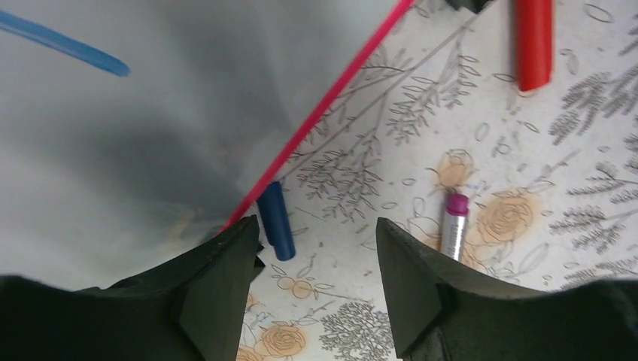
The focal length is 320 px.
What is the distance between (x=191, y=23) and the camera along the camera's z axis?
13.5cm

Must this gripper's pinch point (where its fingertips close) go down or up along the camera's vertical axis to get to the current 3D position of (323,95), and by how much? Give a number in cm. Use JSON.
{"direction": "up", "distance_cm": 5.8}

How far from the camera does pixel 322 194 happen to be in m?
0.163

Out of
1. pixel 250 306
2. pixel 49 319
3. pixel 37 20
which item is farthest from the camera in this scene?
pixel 250 306

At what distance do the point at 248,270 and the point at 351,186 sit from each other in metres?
0.064

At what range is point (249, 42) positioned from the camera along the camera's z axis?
138 millimetres

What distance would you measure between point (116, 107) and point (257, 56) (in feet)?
0.232

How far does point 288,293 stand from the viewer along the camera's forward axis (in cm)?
18.8

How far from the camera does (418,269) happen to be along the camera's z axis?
0.279 ft

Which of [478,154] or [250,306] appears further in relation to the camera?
[250,306]

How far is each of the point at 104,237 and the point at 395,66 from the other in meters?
0.173

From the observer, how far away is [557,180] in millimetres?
154

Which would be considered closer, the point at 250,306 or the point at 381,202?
the point at 381,202

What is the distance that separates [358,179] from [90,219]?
0.142 m

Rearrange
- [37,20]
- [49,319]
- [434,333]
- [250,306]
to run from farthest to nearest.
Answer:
[250,306]
[37,20]
[434,333]
[49,319]

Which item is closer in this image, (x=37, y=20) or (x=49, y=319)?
(x=49, y=319)

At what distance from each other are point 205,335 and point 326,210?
9.3 cm

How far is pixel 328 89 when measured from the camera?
14.3 cm

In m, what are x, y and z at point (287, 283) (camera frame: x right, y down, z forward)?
(-0.019, 0.057, 0.185)

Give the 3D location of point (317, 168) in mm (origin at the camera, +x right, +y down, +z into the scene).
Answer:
(-2, -8, 158)

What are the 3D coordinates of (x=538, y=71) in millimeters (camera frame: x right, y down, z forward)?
(86, -44, 127)

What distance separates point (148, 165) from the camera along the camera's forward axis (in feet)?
0.522

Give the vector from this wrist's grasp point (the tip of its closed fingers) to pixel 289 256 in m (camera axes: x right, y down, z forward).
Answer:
(-0.014, 0.019, 0.019)

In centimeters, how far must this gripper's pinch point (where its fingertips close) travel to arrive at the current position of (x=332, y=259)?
3.7

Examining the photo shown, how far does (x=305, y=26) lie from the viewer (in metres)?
0.134

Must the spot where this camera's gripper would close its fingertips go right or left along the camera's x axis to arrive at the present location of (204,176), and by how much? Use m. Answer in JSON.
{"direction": "left", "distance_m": 0.056}

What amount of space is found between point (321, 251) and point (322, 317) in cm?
4.6
